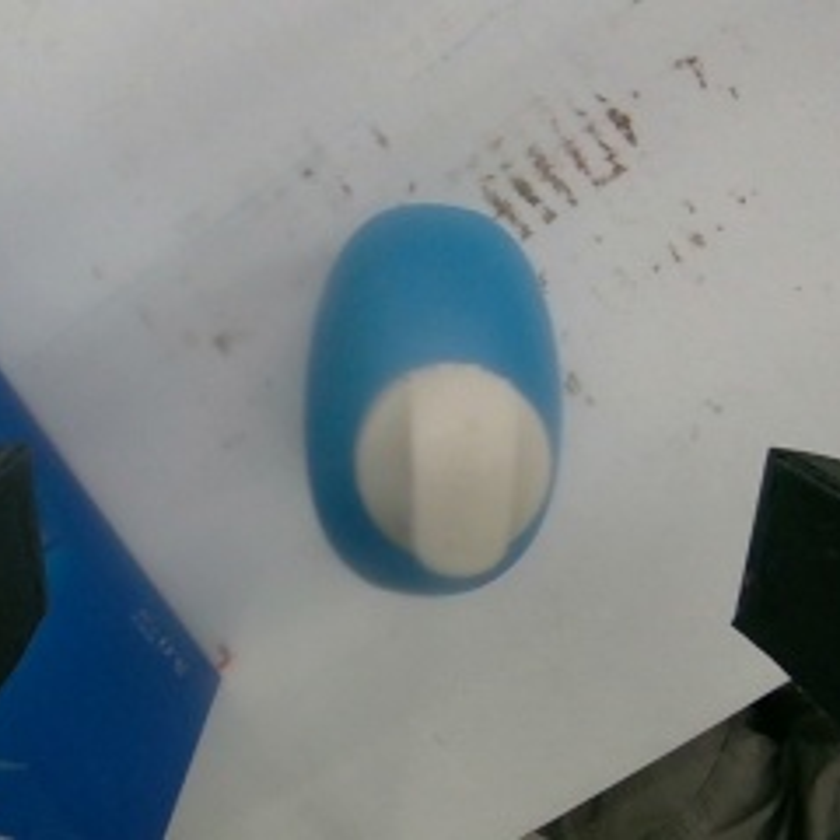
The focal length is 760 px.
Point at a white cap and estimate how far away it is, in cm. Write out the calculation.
Position in the image: (456, 470)
Endpoints: (392, 542), (507, 383)
Apparent size = sqrt((507 - 392)^2 + (542 - 383)^2) = 196 px
Real size: about 3.3 cm
Distance from the camera = focal length * real size / apparent size = 760 * 3.3 / 196 = 12.8 cm
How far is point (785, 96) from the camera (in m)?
0.294
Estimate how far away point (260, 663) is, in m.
0.331
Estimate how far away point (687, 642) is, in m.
0.325
